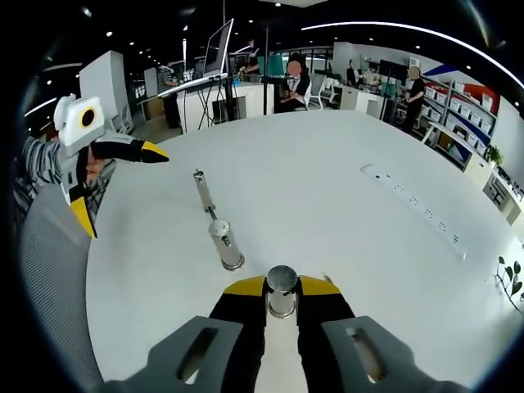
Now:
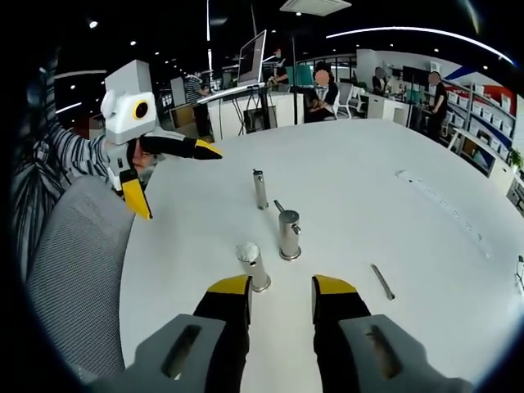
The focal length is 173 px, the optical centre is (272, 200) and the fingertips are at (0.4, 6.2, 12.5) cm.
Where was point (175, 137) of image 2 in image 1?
[123, 140]
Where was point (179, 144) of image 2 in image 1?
[127, 148]
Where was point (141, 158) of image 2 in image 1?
[94, 164]
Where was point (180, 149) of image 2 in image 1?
[128, 153]
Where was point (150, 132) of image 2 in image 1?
[100, 137]
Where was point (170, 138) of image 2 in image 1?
[118, 142]
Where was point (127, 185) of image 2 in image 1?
[74, 204]
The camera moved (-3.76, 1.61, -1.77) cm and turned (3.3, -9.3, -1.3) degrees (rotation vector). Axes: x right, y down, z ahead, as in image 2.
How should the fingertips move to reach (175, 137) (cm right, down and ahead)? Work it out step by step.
In image 1: (123, 140)
Lens distortion: too large to triangulate
Depth ~ 22.8 cm
Right of the camera ~ -15.3 cm
Down from the camera ~ -10.0 cm
From the fingertips = (right, down, depth) - fingertips = (-15.3, -10.0, 22.8) - (0.4, 6.2, 12.5) = (-15.7, -16.2, 10.3) cm
Between the fingers? no
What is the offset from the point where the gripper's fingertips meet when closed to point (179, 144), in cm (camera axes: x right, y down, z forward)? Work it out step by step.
In image 1: (127, 148)
Lens distortion: too large to triangulate
Depth ~ 22.9 cm
Right of the camera ~ -14.4 cm
Down from the camera ~ -8.6 cm
From the fingertips = (right, down, depth) - fingertips = (-14.4, -8.6, 22.9) - (0.4, 6.2, 12.5) = (-14.8, -14.8, 10.4) cm
Between the fingers? no
